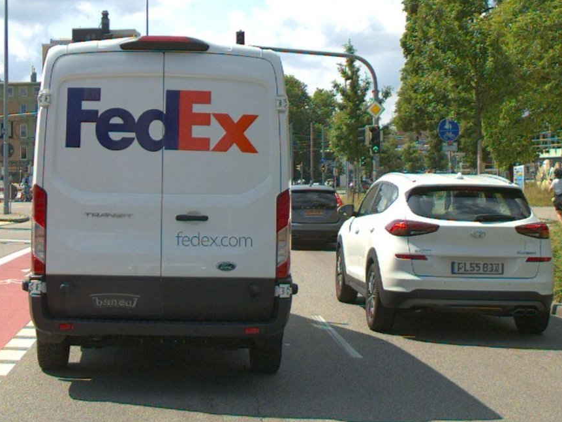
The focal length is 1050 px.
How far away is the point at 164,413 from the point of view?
743 cm

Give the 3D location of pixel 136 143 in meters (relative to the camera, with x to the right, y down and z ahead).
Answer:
(-1.04, -0.46, 7.54)

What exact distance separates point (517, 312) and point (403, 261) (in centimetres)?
140

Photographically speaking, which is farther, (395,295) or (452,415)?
(395,295)

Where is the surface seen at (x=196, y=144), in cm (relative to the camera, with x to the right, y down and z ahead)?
(-62, -46, 760)

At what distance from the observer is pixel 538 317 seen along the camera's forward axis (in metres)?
11.2

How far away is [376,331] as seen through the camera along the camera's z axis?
1121cm

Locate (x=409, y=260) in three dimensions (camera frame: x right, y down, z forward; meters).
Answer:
(1.28, 0.48, 10.77)

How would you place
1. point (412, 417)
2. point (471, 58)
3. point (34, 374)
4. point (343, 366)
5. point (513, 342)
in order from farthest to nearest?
point (471, 58)
point (513, 342)
point (343, 366)
point (34, 374)
point (412, 417)

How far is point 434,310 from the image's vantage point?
37.4 feet

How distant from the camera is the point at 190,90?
24.9 feet

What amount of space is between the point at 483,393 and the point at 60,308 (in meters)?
3.23

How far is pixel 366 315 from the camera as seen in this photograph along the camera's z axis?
12.6 m

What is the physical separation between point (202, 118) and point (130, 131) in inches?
21.0

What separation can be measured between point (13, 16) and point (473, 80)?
17.9 metres

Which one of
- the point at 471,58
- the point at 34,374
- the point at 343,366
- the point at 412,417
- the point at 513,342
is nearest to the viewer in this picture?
the point at 412,417

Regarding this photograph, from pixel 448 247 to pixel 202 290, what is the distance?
3873 millimetres

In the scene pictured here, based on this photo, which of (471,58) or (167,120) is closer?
(167,120)

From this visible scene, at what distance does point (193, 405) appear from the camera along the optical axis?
291 inches

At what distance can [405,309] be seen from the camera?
37.4ft

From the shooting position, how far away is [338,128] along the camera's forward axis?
136 ft

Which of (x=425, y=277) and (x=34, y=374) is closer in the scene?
(x=34, y=374)

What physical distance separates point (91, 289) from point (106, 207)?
0.56 m
